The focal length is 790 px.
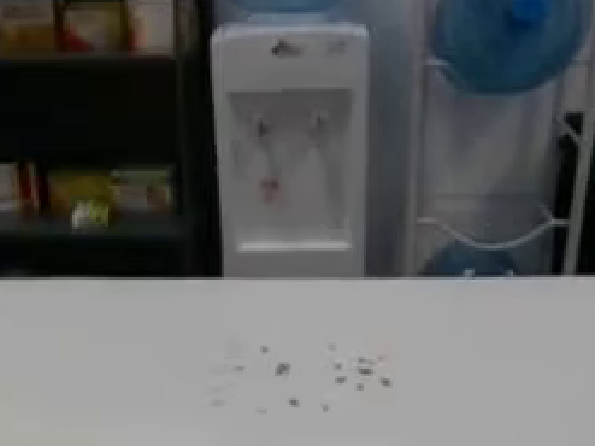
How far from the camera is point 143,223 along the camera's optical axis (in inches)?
71.00

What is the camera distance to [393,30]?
73.57 inches

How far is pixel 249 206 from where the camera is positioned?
1.64m

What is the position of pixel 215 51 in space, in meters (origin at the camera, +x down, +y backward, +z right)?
(-0.317, -1.522, -0.157)

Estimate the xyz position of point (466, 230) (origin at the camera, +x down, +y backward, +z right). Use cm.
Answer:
(2.3, -200.7, 41.7)

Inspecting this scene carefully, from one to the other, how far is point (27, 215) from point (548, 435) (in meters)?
1.64

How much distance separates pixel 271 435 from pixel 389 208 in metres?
1.59

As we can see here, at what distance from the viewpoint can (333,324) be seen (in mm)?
583

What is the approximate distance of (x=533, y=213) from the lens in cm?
198.8

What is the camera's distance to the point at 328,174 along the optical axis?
5.304 ft

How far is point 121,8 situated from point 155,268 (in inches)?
23.93

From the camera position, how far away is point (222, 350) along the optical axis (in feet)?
1.80

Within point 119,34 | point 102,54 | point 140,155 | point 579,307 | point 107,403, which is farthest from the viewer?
point 140,155

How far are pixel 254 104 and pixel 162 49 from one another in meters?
0.25

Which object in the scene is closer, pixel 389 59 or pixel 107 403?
pixel 107 403

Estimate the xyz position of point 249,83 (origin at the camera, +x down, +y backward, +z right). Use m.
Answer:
(-0.260, -1.528, -0.094)

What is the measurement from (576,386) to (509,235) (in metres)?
1.56

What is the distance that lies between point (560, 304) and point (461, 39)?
98.8 centimetres

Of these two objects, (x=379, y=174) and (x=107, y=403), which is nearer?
(x=107, y=403)

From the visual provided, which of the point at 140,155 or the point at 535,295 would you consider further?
the point at 140,155

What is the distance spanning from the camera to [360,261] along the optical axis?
1661 mm

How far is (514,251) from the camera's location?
5.984 feet

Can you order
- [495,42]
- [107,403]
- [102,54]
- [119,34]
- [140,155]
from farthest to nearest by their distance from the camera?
[140,155]
[119,34]
[102,54]
[495,42]
[107,403]
